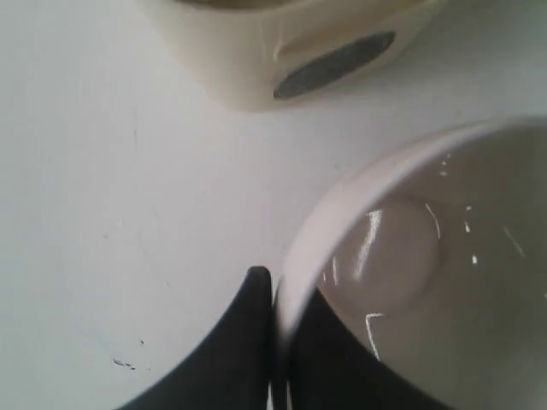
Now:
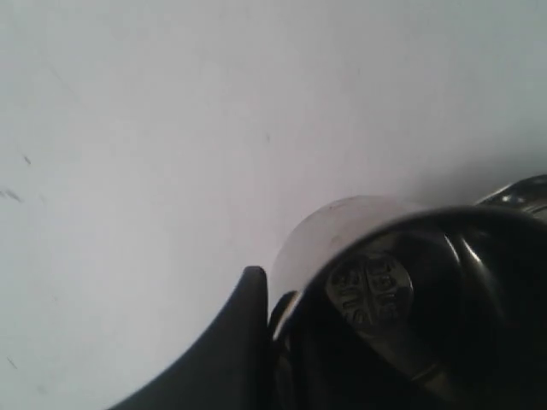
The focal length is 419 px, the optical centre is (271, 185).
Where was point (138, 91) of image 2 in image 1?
[220, 295]
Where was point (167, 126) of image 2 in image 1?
hidden
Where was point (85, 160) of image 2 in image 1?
[180, 344]
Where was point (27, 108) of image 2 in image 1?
[144, 304]
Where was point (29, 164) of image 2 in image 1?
[142, 345]
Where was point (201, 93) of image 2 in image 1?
hidden
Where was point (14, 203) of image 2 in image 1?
[129, 373]
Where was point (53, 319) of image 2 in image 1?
out of view
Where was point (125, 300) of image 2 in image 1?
out of view
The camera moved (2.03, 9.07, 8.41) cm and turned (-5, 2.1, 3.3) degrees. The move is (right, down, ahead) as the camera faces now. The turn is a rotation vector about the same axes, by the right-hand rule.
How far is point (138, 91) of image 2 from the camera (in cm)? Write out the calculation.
Same point in image 1: (220, 295)
Lens distortion: small
Corrected for the turn = (220, 295) rotated by (5, -2.1, -3.3) degrees = (211, 260)
Parallax in y = 260 − 91 = 169 px
Pixels from centre = 260 − 185 = 75 px
Depth = (focal length × move down − pixels from centre × move ahead) / parallax = (419 × 9.07 − 75 × 8.41) / 169 = (3800.33 − 630.75) / 169 = 3169.58 / 169 = 18.8 cm
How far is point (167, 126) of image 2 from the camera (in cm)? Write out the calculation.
Same point in image 1: hidden, so can't triangulate
Depth ≈ 18.9 cm
